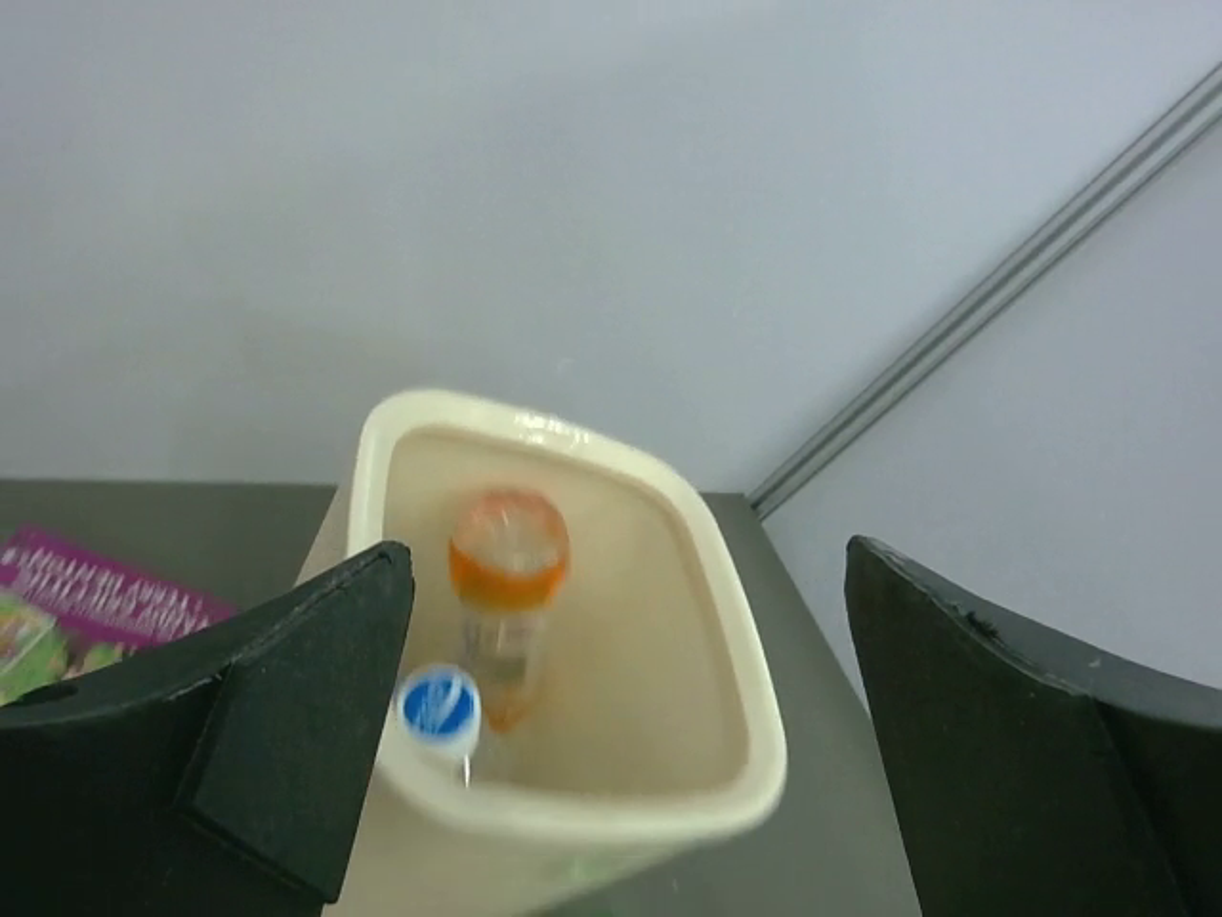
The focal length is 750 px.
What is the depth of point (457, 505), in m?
0.414
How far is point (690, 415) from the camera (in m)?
0.768
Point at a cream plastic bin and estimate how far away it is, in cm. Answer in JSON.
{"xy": [652, 755], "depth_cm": 39.5}
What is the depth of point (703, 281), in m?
0.604
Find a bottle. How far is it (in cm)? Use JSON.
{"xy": [440, 711], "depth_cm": 26.4}
